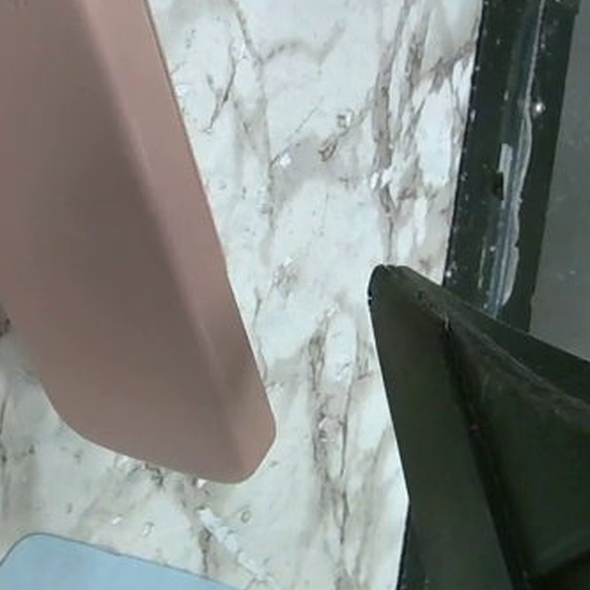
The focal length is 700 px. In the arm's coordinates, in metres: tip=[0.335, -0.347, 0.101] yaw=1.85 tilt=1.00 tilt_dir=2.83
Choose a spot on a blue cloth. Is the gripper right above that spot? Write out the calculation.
Blue cloth: at (101, 582)
Going straight down, the gripper lands at: (171, 281)
Offset right in the picture ≈ 0.036 m (measured parallel to the ground, though from here the point appears left of the landing spot)
Offset up in the picture ≈ -0.132 m
Picture right, in the arm's axes = (cos(yaw), sin(yaw)) = (cos(1.85), sin(1.85)) = (-0.276, 0.961)
Picture up, in the arm's axes = (-sin(yaw), cos(yaw)) = (-0.961, -0.276)
Move = offset right × picture right + offset up × picture up = 0.036 × (-0.276, 0.961) + (-0.132) × (-0.961, -0.276) = (0.117, 0.071) m
Target = tip + move = (0.335, -0.347) + (0.117, 0.071) = (0.452, -0.276) m
Distance to move = √(0.117² + 0.071²) = 0.137 m
Lined up (within 0.02 m)? 0.137 ≥ 0.02, so no
